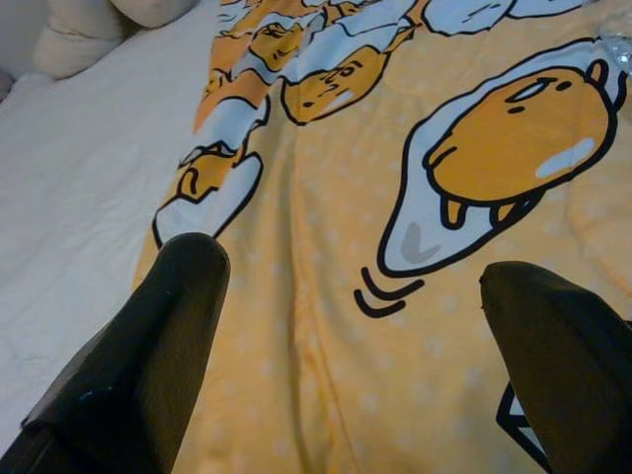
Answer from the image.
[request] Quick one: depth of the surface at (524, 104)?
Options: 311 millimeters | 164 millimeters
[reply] 311 millimeters
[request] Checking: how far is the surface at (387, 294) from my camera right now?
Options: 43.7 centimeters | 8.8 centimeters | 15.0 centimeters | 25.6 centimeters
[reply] 25.6 centimeters
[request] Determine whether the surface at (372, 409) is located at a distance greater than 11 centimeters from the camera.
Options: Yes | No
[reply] Yes
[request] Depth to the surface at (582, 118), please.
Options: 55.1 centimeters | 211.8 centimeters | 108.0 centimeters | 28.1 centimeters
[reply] 28.1 centimeters
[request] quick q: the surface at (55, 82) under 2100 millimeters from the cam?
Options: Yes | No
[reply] Yes
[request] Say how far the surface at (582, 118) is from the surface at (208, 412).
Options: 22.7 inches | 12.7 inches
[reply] 12.7 inches
